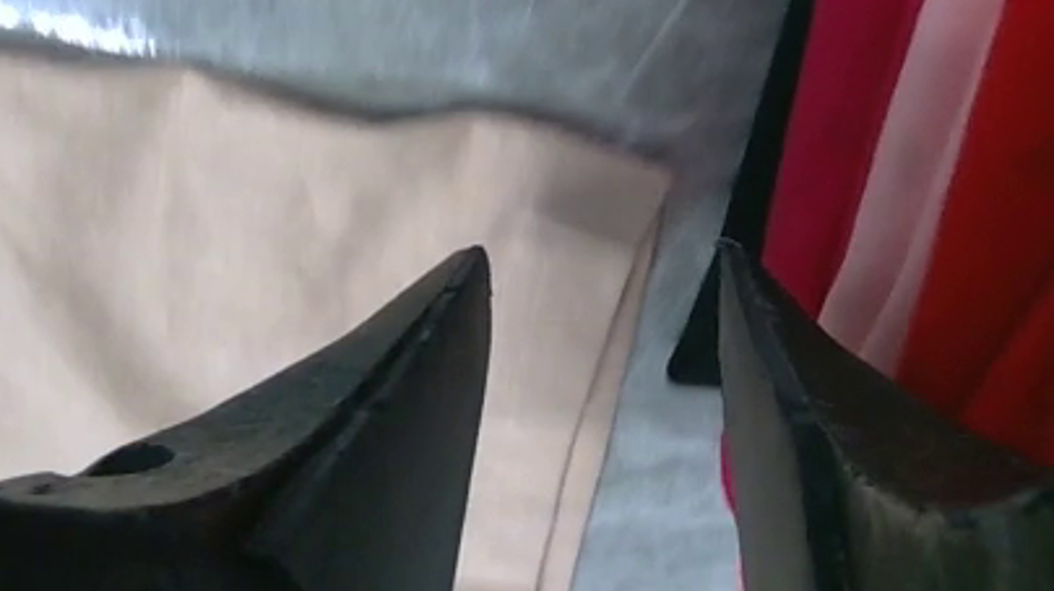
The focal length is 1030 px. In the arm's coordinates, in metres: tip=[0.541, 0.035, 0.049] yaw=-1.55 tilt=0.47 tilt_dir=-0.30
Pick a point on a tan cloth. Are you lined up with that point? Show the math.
Tan cloth: at (48, 259)
Spot straight below the gripper: (580, 179)
Error right in the image: about -0.089 m
Error up in the image: about -0.007 m
Image right, in the arm's axes = (cos(yaw), sin(yaw)) = (cos(-1.55), sin(-1.55)) = (0.021, -1.000)
Image up, in the arm's axes = (-sin(yaw), cos(yaw)) = (1.000, 0.021)
Move = error right * image right + error up * image up = -0.089 * (0.021, -1.000) + (-0.007) * (1.000, 0.021) = (-0.009, 0.089) m
Goal = tip + move = (0.541, 0.035) + (-0.009, 0.089) = (0.532, 0.124) m
Length of the move = sqrt((-0.009)^2 + 0.089^2) = 0.089 m
Lined up (within 0.02 m)? 0.089 >= 0.02, so no
